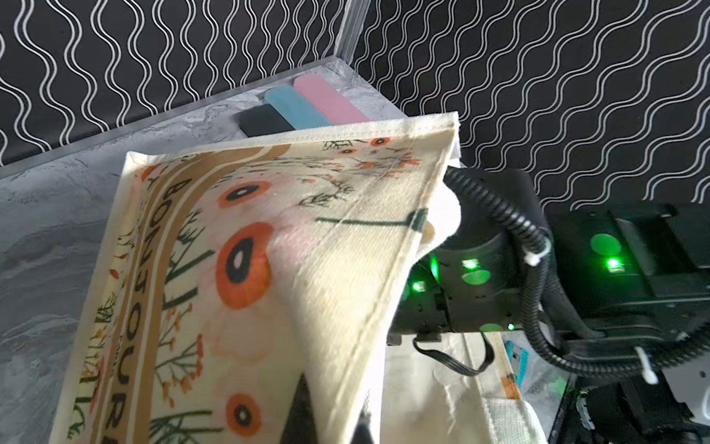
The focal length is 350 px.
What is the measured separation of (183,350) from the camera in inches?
4.99

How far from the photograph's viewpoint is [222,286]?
5.03 inches

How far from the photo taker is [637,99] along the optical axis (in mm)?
547

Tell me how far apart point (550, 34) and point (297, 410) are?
686mm

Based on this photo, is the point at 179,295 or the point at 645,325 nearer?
the point at 179,295

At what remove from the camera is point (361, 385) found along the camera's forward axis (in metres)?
0.08

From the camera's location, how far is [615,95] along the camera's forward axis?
1.840 feet

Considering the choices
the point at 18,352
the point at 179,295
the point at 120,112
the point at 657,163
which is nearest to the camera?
the point at 179,295

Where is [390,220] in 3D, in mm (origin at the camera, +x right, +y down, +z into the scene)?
(11, -1, 110)

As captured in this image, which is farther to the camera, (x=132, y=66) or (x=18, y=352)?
(x=132, y=66)

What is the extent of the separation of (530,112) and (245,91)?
0.55 metres

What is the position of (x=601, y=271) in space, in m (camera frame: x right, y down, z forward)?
(0.125, 0.023, 0.188)

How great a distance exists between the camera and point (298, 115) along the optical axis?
64.4 centimetres

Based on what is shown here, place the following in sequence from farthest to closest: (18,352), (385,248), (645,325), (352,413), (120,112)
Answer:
(120,112), (18,352), (645,325), (385,248), (352,413)

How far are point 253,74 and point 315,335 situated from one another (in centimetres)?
70.7

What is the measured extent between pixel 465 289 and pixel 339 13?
2.493ft

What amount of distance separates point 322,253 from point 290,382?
0.04m

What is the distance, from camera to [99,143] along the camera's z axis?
49.1cm

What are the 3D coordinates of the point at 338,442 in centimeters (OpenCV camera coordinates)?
(-0.4, 4.0, 7.0)

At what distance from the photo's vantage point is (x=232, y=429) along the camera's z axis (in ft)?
0.35

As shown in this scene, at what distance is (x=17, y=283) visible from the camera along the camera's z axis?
0.37m

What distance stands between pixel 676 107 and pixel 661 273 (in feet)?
1.63

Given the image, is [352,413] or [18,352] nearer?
[352,413]
